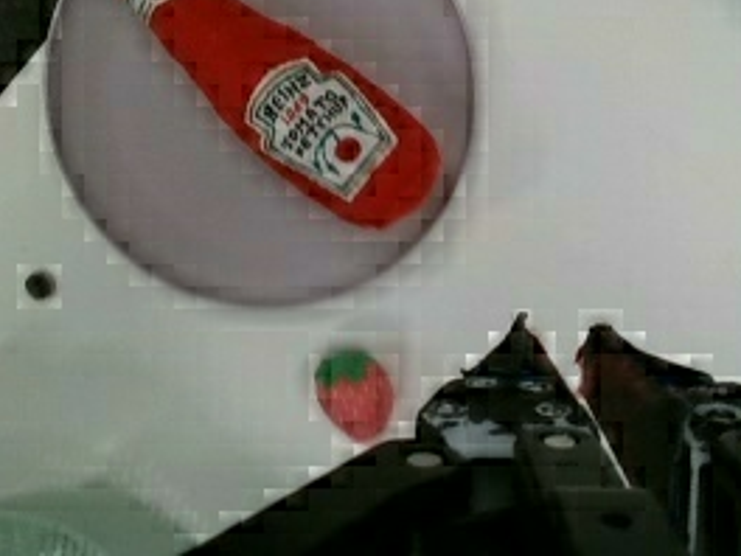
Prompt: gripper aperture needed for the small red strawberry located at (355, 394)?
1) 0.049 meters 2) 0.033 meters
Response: 1)

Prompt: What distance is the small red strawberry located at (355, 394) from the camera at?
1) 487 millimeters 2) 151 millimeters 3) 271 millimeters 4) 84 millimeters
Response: 1)

